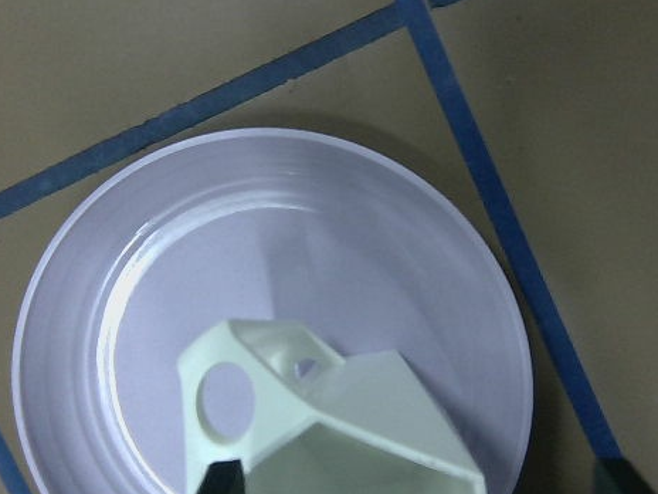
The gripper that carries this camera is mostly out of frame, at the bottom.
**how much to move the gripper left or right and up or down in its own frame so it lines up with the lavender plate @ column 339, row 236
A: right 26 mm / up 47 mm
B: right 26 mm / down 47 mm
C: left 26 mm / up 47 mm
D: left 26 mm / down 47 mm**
C

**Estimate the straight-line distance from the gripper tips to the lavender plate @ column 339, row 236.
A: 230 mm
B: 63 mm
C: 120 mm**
C

